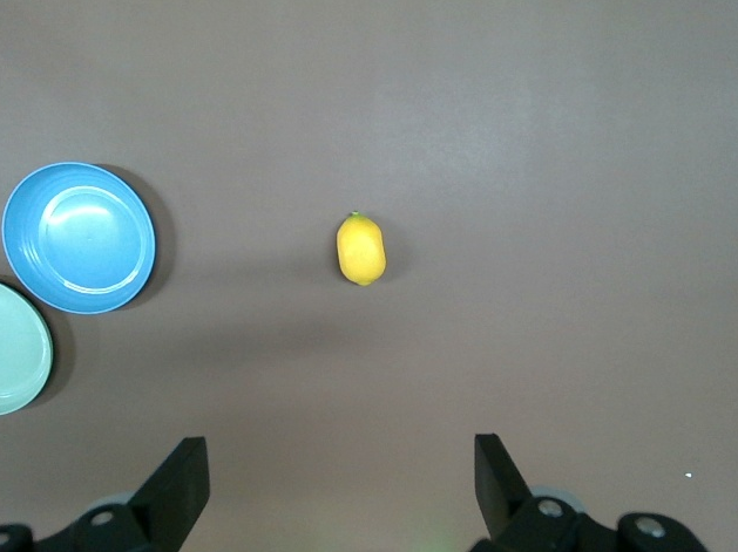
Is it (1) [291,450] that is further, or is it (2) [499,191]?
(1) [291,450]

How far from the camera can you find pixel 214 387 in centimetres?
64.8

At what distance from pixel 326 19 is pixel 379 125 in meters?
0.14

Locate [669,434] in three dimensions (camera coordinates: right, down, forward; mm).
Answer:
(432, 228, 643)

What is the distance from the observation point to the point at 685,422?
63.9 centimetres

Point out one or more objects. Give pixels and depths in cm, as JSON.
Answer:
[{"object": "blue plate", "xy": [80, 238], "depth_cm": 60.3}, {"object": "lemon", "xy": [360, 250], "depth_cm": 54.8}]

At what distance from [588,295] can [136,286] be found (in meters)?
0.60

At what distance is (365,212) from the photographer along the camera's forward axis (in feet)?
1.96

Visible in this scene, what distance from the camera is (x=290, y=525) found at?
2.252ft

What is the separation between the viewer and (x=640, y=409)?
2.090 ft

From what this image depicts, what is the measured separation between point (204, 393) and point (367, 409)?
0.23m

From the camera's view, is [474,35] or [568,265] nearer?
[474,35]

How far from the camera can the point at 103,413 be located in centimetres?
66.0

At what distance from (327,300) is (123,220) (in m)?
0.29

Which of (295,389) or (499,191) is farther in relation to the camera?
(295,389)

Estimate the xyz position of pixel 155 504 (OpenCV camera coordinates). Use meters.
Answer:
(-0.054, 0.058, 0.114)

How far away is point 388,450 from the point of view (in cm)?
65.9

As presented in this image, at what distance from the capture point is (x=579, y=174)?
580 millimetres
